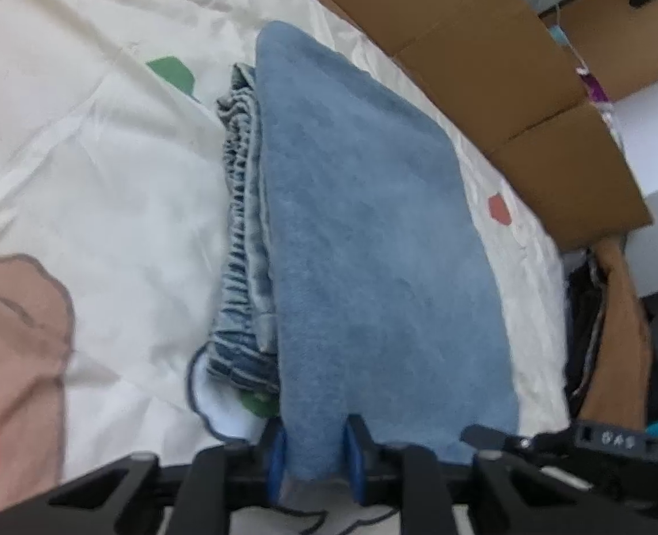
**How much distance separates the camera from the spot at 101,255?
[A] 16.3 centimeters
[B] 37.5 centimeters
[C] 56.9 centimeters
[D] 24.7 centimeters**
A

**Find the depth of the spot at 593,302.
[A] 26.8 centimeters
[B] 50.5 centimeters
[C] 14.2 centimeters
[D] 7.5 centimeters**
B

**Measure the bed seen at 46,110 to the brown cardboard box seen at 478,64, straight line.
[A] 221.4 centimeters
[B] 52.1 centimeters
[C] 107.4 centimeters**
B

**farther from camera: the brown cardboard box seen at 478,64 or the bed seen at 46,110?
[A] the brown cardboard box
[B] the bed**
A

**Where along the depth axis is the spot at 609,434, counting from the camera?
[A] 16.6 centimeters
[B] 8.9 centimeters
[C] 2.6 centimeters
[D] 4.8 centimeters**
A

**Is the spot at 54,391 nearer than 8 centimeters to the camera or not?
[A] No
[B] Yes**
A

